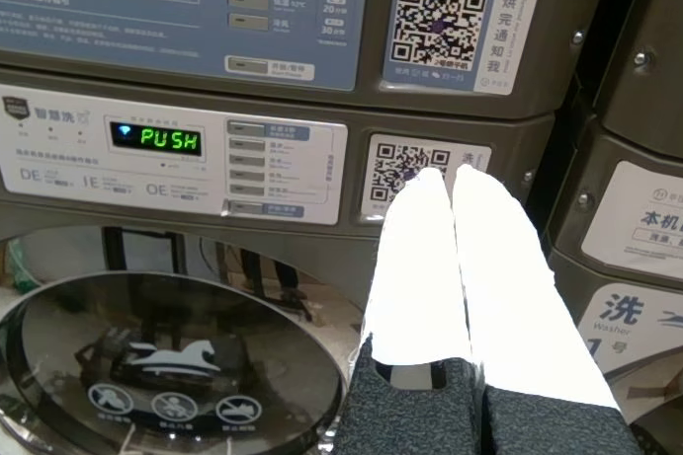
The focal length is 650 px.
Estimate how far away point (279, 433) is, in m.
0.820
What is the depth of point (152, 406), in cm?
76.3
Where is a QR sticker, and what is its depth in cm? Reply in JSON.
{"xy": [440, 11], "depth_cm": 45.0}
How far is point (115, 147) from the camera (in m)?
0.512
